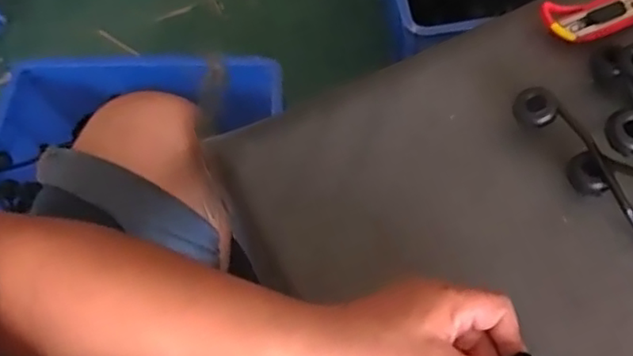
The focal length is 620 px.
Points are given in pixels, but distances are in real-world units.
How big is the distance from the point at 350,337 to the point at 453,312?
0.066 m

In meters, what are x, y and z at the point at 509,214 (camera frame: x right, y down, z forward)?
(0.158, 0.030, 0.500)

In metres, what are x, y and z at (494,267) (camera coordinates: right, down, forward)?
(0.141, 0.070, 0.488)

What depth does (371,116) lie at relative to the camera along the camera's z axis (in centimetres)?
52.3

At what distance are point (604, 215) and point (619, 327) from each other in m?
0.087

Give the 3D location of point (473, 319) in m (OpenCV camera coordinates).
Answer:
(0.099, 0.088, 0.393)

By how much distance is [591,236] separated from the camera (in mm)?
481

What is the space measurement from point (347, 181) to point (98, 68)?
2.589ft

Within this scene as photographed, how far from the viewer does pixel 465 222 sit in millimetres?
502

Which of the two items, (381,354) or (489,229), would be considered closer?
(381,354)

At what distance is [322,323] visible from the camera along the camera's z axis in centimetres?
38.3

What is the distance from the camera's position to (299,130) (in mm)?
525

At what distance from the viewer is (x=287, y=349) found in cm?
37.8

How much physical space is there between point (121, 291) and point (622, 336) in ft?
1.132

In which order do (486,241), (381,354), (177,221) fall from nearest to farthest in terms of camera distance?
1. (381,354)
2. (486,241)
3. (177,221)

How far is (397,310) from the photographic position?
38.1cm

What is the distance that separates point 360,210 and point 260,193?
3.24 inches

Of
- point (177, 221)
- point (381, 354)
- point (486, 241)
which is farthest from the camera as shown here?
point (177, 221)

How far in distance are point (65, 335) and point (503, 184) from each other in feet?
1.096

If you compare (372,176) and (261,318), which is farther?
(372,176)

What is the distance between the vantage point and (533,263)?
0.483m

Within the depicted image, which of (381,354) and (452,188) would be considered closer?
(381,354)

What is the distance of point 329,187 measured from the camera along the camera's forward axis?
51.4 centimetres
